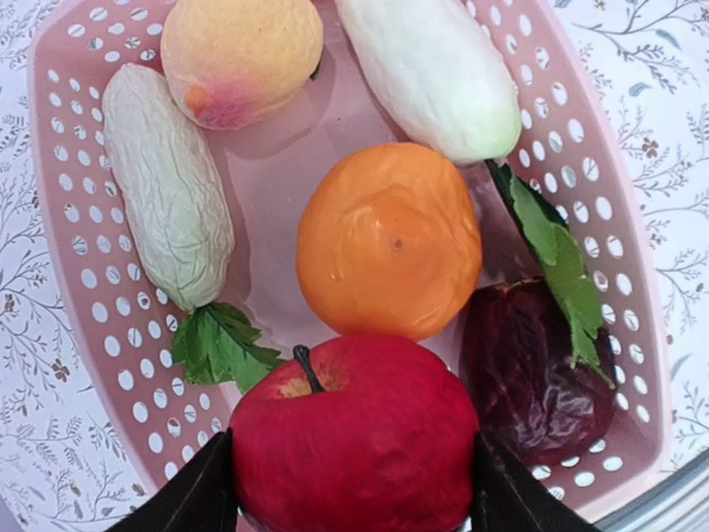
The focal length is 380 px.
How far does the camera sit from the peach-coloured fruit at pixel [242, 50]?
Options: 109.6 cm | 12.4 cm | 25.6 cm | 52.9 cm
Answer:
12.4 cm
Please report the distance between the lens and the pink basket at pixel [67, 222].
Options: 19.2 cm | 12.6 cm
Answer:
12.6 cm
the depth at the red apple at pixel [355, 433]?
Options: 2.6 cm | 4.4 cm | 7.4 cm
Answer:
7.4 cm
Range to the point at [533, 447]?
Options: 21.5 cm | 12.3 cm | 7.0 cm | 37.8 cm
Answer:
12.3 cm
